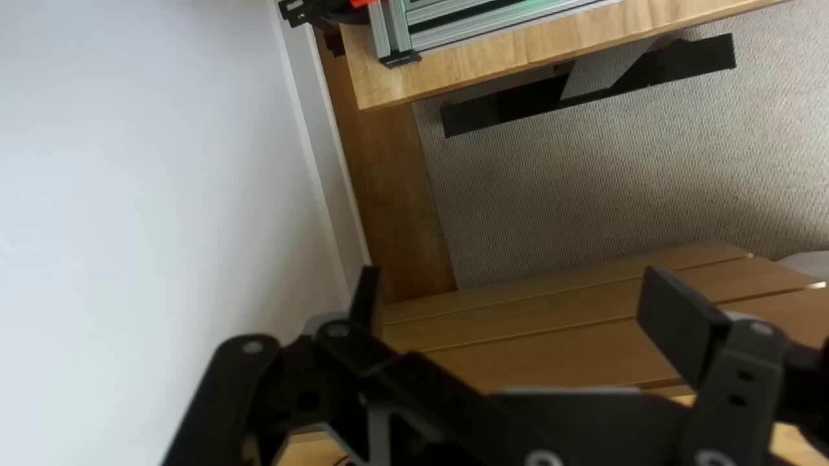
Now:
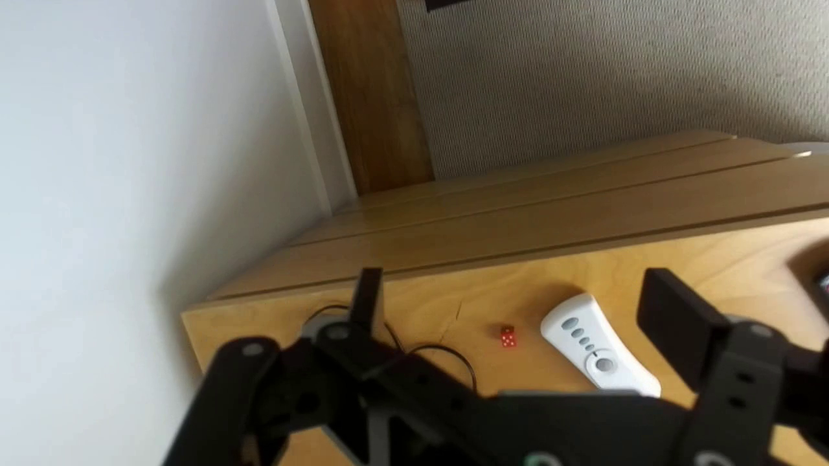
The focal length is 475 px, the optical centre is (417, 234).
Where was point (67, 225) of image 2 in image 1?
[112, 373]
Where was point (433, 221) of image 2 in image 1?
[455, 346]
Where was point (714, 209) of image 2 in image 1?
hidden
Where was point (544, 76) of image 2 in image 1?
[558, 190]
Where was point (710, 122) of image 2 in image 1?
[726, 231]
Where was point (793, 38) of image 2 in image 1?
[797, 153]
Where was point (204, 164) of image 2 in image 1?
[239, 294]
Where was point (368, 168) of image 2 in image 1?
[392, 277]
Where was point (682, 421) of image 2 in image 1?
on the gripper
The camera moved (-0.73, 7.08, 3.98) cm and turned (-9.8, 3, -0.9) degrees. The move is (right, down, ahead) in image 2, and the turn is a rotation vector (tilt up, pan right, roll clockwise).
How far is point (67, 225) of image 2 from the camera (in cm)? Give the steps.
In image 1: (112, 373)
Lens distortion: small
Corrected for the turn = (112, 373) rotated by (9.8, -3, 0.9) degrees = (85, 287)
Disparity in y = 287 - 225 = 62 px
Pixels from centre = 287 - 234 = 53 px
Depth = (focal length × move down - pixels from centre × move ahead) / disparity = (475 × 7.08 - 53 × 3.98) / 62 = (3363 - 210.94) / 62 = 3152.06 / 62 = 50.8 cm
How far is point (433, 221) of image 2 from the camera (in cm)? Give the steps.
In image 1: (455, 346)
Lens distortion: small
Corrected for the turn = (455, 346) rotated by (9.8, -3, 0.9) degrees = (428, 263)
Disparity in y = 263 - 221 = 42 px
Pixels from centre = 263 - 234 = 29 px
Depth = (focal length × move down - pixels from centre × move ahead) / disparity = (475 × 7.08 - 29 × 3.98) / 42 = (3363 - 115.42) / 42 = 3247.58 / 42 = 77.3 cm
